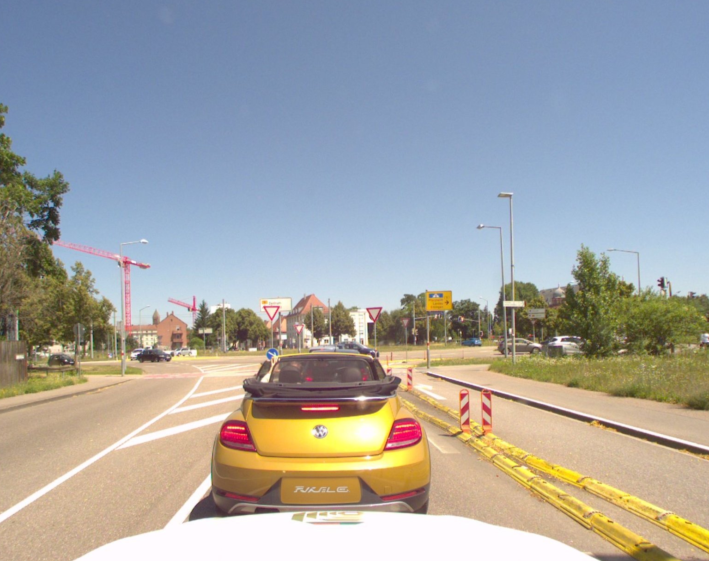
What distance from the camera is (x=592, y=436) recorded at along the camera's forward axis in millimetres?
7149

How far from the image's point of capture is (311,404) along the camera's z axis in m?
3.46

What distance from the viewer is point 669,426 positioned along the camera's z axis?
727 cm

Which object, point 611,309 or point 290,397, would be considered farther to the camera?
point 611,309

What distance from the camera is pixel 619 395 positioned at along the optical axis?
36.2 feet

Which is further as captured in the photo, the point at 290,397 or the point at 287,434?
the point at 290,397

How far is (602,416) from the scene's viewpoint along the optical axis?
27.8 ft

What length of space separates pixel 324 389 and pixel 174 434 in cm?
516

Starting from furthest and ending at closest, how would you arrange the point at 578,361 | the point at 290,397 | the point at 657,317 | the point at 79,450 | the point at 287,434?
the point at 657,317 > the point at 578,361 > the point at 79,450 > the point at 290,397 > the point at 287,434

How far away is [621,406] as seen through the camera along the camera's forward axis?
369 inches

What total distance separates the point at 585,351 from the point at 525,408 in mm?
16097

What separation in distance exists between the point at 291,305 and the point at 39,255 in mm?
13491

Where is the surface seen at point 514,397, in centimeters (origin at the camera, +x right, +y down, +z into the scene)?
(414, 308, 1183)

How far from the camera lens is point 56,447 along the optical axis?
6740 mm

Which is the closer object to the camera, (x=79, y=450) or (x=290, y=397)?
(x=290, y=397)

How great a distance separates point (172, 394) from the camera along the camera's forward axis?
14845mm

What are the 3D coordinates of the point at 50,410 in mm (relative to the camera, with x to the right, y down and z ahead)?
(-8539, 3570, 11544)

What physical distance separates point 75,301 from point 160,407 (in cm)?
2934

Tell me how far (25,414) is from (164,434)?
21.4ft

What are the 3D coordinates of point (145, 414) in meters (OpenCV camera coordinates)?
(-5.10, 3.19, 10.17)

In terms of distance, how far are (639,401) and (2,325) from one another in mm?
22722

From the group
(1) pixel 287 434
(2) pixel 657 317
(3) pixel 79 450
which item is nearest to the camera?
(1) pixel 287 434

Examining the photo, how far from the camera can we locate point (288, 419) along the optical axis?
131 inches
